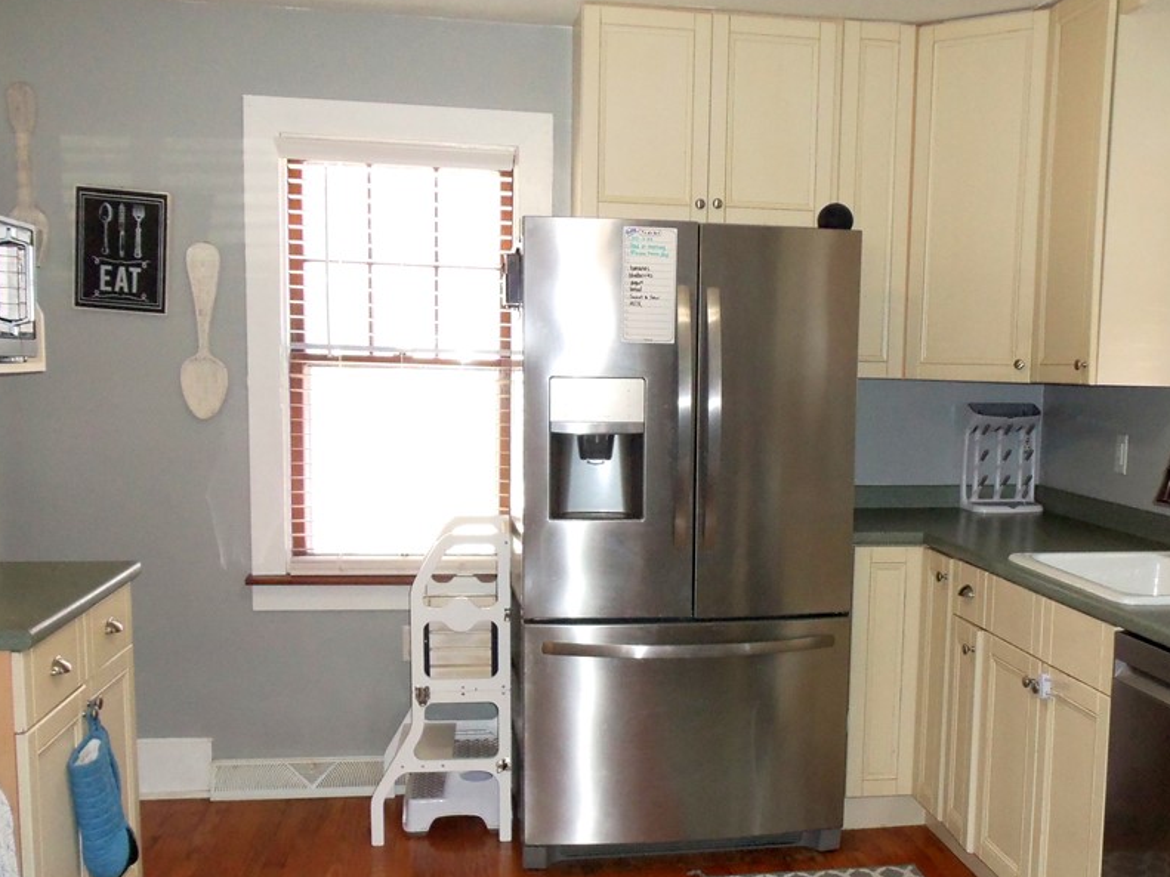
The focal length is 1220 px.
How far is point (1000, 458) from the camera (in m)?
4.113
